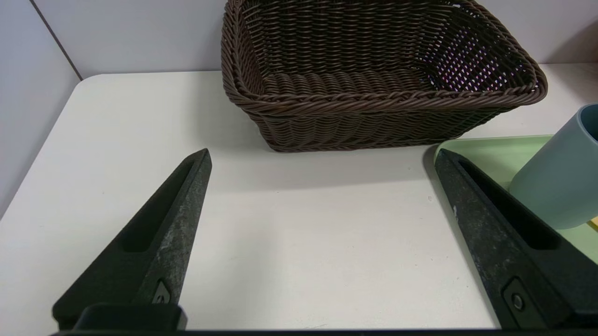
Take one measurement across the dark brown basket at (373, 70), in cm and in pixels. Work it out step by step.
Real size ≈ 29.1 cm
Opposite edges: (222, 76), (545, 76)
Size in pixels = 545 − 222 = 323 px
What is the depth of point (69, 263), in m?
0.252
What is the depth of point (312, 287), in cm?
24.8
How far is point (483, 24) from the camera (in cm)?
33.3
